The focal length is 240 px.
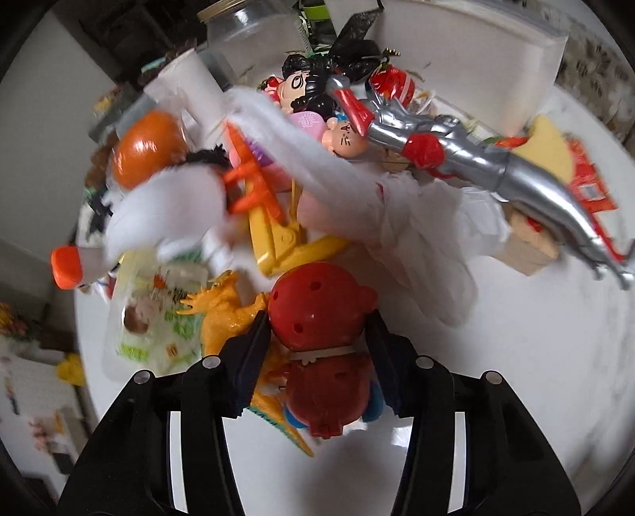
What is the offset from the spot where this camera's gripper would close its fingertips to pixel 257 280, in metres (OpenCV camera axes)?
(-0.044, -0.018, 0.041)

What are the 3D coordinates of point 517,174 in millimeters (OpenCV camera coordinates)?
(98, -41, 86)

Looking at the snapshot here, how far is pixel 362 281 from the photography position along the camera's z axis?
0.153 m

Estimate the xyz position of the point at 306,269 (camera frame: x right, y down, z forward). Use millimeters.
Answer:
(-6, 6, 113)

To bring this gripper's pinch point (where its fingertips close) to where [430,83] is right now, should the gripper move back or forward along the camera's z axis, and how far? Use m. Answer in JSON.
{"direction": "forward", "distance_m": 0.056}

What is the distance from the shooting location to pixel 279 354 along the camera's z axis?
0.109 m

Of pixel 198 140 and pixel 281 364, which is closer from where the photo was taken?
pixel 281 364

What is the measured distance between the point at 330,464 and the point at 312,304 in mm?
116

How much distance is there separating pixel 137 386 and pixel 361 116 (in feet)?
0.537

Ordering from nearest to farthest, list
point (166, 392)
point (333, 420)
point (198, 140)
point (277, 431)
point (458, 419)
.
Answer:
1. point (166, 392)
2. point (333, 420)
3. point (458, 419)
4. point (277, 431)
5. point (198, 140)

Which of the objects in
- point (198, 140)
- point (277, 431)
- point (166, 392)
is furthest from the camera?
point (198, 140)

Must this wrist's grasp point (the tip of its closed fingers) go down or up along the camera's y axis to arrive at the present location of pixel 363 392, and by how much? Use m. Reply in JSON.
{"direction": "down", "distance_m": 0.025}

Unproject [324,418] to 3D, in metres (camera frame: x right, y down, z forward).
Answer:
(0.002, 0.068, 0.087)

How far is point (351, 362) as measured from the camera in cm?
10.2

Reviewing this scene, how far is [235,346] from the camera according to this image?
0.287 ft

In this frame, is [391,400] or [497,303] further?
[497,303]

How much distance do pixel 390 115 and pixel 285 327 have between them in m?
0.124

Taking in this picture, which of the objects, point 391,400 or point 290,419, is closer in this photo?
point 391,400

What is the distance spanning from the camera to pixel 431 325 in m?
0.133

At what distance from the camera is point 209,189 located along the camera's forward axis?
0.407ft

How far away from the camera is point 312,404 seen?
9.0 centimetres

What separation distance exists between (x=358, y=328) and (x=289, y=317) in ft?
0.100

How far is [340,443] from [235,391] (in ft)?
0.326

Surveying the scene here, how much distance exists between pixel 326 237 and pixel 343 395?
7.9cm

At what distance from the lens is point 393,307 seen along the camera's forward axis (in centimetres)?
14.3

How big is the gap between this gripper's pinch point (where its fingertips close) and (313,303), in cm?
3.3

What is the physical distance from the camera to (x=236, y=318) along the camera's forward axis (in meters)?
0.119
